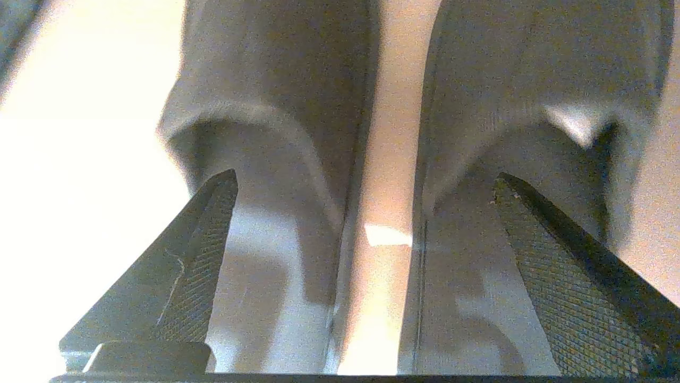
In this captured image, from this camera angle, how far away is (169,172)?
186 millimetres
